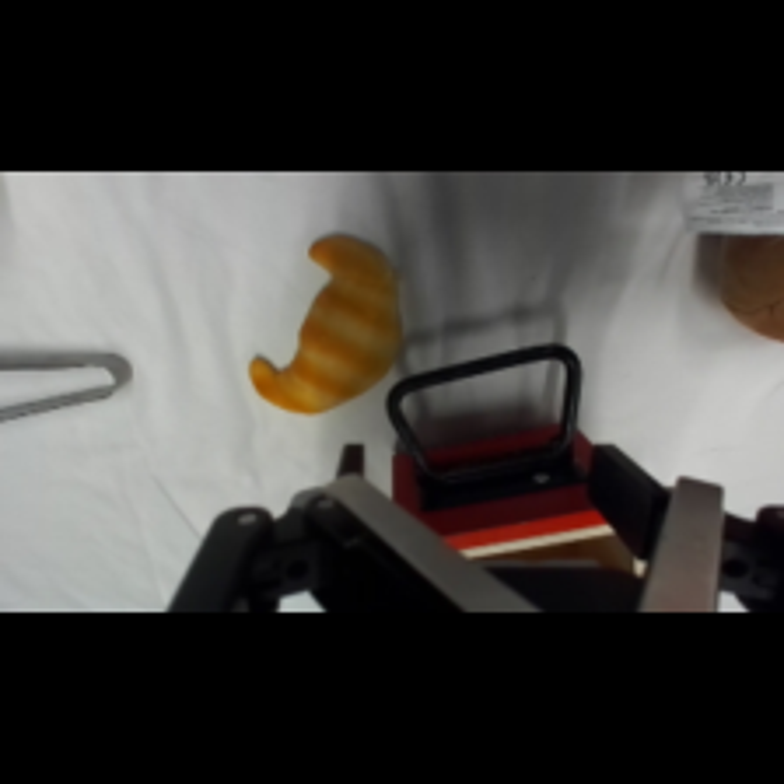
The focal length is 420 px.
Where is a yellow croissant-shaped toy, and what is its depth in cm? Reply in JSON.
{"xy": [351, 334], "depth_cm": 22.4}
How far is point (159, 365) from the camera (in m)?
0.257
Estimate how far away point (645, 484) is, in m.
0.117
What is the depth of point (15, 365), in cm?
25.4
